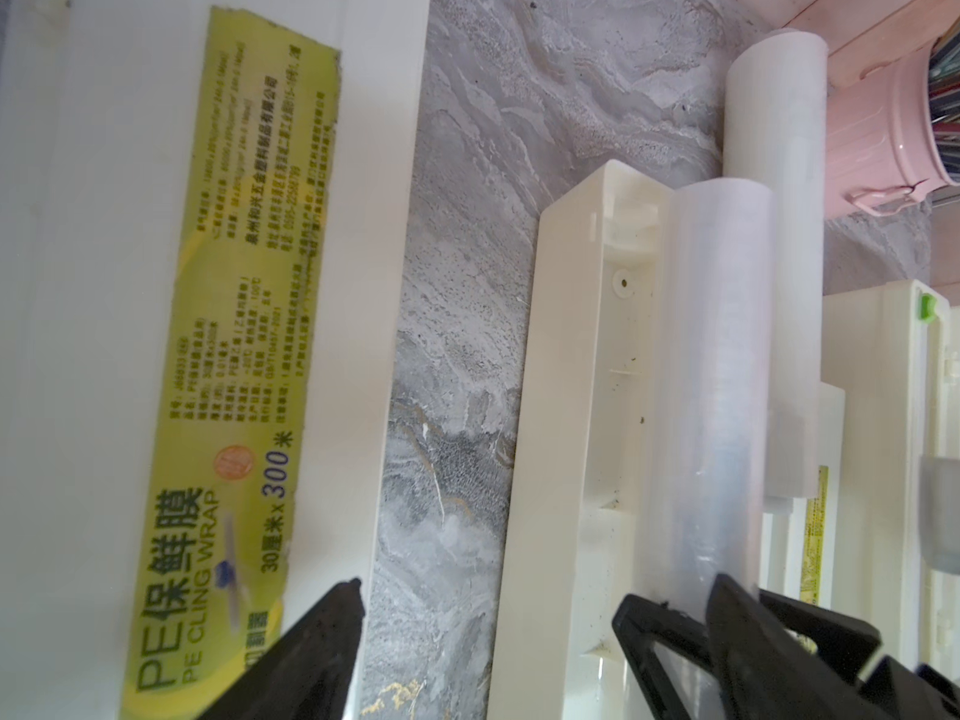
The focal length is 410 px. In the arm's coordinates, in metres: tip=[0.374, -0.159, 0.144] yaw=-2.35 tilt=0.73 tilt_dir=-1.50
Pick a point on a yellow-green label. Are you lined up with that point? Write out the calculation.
Yellow-green label: at (220, 513)
Going straight down, the gripper lands at: (402, 484)
Error right in the picture ≈ -0.063 m
Error up in the picture ≈ 0.018 m (measured parallel to the ground, though from here the point appears below the landing spot)
Picture right, in the arm's axes = (cos(yaw), sin(yaw)) = (cos(-2.35), sin(-2.35)) = (-0.703, -0.711)
Picture up, in the arm's axes = (-sin(yaw), cos(yaw)) = (0.711, -0.703)
Move = error right * picture right + error up * picture up = -0.063 * (-0.703, -0.711) + 0.018 * (0.711, -0.703) = (0.057, 0.032) m
New position = tip + move = (0.374, -0.159) + (0.057, 0.032) = (0.431, -0.127) m
Length of the move = sqrt(0.057^2 + 0.032^2) = 0.065 m
Lined up (within 0.02 m)? 0.065 >= 0.02, so no
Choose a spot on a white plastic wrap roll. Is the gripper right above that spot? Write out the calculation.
White plastic wrap roll: at (776, 78)
Going straight down, the gripper lands at: (402, 484)
Error right in the picture ≈ 0.242 m
Error up in the picture ≈ 0.247 m
Picture right, in the arm's axes = (cos(yaw), sin(yaw)) = (cos(-2.35), sin(-2.35)) = (-0.703, -0.711)
Picture up, in the arm's axes = (-sin(yaw), cos(yaw)) = (0.711, -0.703)
Move = error right * picture right + error up * picture up = 0.242 * (-0.703, -0.711) + 0.247 * (0.711, -0.703) = (0.005, -0.346) m
New position = tip + move = (0.374, -0.159) + (0.005, -0.346) = (0.379, -0.505) m
Length of the move = sqrt(0.005^2 + (-0.346)^2) = 0.346 m
Lined up (within 0.02 m)? 0.346 >= 0.02, so no
